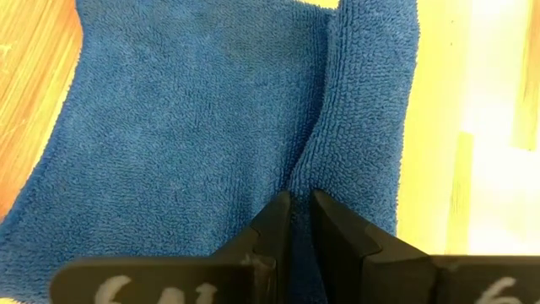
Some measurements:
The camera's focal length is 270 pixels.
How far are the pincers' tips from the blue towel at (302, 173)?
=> 0.6 inches
